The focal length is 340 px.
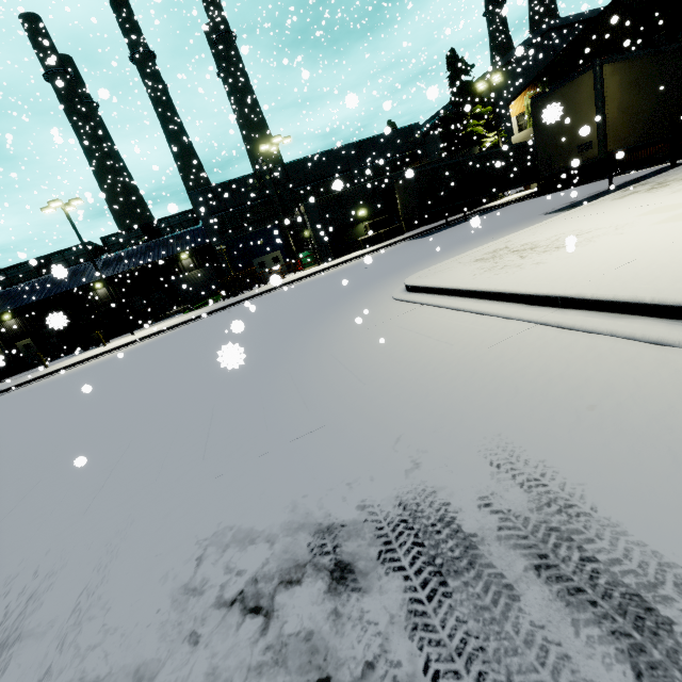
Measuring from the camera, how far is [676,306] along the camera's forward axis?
333 cm

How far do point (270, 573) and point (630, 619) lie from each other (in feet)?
6.46

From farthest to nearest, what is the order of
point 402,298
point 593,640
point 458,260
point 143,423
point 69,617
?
point 458,260, point 402,298, point 143,423, point 69,617, point 593,640

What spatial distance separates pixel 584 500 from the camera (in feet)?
6.75

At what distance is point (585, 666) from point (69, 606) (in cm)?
345

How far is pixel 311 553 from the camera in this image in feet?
7.75

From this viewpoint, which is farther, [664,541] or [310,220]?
[310,220]

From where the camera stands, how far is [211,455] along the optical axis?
4.21 m

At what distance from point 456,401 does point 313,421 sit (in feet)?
5.49

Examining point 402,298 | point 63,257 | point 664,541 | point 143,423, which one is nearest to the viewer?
point 664,541

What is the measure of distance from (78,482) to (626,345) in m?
6.96

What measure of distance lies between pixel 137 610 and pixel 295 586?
4.03 feet

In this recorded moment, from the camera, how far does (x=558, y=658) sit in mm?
1443

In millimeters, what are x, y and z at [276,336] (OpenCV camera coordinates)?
(-1801, -134, 9523)

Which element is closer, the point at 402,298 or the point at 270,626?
the point at 270,626

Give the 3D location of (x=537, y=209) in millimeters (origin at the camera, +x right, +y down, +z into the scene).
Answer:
(9459, -6332, 16406)

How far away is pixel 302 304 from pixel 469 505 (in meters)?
11.8

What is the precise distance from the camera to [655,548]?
67.1 inches

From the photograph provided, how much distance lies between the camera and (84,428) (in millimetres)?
7293

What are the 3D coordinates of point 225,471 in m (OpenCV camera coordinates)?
(-1.27, 1.44, 3.75)

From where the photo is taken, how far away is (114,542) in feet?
10.6

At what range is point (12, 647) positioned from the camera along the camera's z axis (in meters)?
2.48

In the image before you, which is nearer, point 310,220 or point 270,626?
point 270,626
